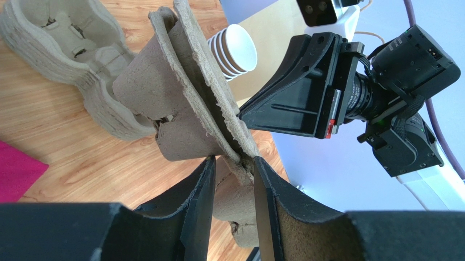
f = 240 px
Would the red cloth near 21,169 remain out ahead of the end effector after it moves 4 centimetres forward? yep
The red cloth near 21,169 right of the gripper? nope
